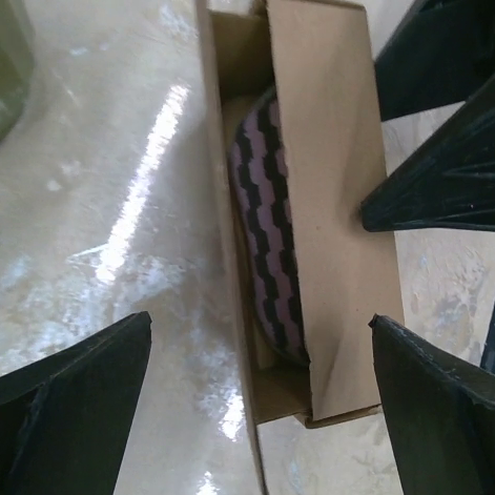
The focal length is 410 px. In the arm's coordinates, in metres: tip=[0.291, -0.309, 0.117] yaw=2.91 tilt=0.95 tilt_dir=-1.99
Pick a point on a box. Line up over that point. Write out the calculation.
Box: at (309, 47)
Where the gripper would land: (222, 309)
Gap right in the picture: about 0.023 m
Gap up in the picture: about 0.113 m
Picture right, in the arm's axes = (cos(yaw), sin(yaw)) = (cos(2.91), sin(2.91)) = (-0.973, 0.230)
Picture up, in the arm's axes = (-sin(yaw), cos(yaw)) = (-0.230, -0.973)
Move = gap right * picture right + gap up * picture up = 0.023 * (-0.973, 0.230) + 0.113 * (-0.230, -0.973) = (-0.048, -0.105) m
Target = tip + move = (0.291, -0.309) + (-0.048, -0.105) = (0.243, -0.414) m
Distance to move = sqrt((-0.048)^2 + (-0.105)^2) = 0.115 m
Lined up to begin with (within 0.02 m)? 0.115 >= 0.02, so no
